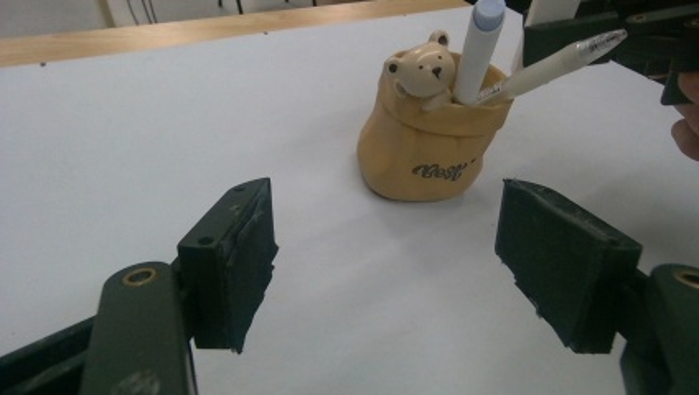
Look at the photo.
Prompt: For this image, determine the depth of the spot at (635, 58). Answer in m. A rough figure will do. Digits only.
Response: 0.16

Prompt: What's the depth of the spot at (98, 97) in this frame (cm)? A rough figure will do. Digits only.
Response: 28

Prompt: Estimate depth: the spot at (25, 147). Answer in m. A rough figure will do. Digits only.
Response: 0.23

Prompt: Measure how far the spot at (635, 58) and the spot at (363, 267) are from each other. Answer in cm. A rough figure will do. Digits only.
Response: 17

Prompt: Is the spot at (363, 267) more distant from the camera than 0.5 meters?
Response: No

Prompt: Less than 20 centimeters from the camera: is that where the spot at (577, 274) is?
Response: Yes

